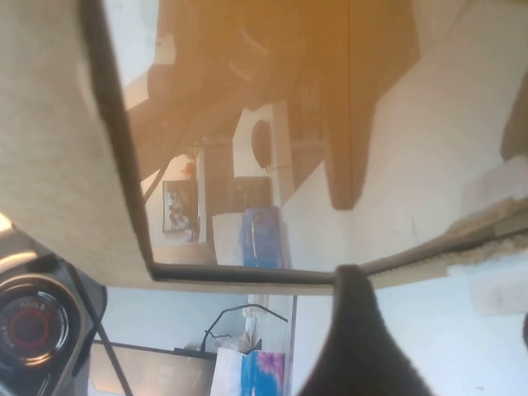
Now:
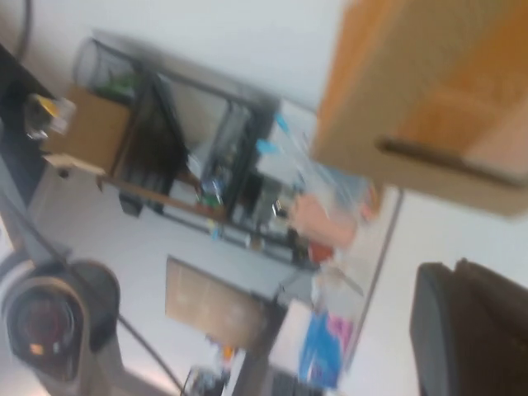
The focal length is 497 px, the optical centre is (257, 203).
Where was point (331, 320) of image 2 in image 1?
[261, 357]
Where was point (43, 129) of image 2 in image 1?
out of view
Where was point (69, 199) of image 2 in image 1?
out of view
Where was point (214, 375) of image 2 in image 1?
out of view
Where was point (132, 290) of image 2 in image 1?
hidden
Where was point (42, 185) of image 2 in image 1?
out of view
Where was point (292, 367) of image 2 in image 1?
out of view
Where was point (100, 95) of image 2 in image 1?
out of view
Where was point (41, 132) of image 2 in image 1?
out of view
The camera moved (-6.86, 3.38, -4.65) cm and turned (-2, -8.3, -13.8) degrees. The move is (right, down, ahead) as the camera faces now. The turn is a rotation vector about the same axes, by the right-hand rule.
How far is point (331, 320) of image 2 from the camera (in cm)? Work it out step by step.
In image 1: (261, 357)
Lens distortion: small
Corrected for the turn = (261, 357) rotated by (2, 8.3, 13.8) degrees = (298, 344)
Parallax in x = 298 - 331 = -33 px
Pixels from centre = 298 - 257 = 41 px
Depth = (focal length × move right - pixels from centre × move ahead) / parallax = (497 × (-6.86) - 41 × (-4.65)) / (-33) = (-3409.42 - (-190.65)) / (-33) = -3218.77 / (-33) = 97.5 cm
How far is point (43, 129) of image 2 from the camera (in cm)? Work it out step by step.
In image 1: out of view, so can't triangulate
Depth ≈ 215.2 cm
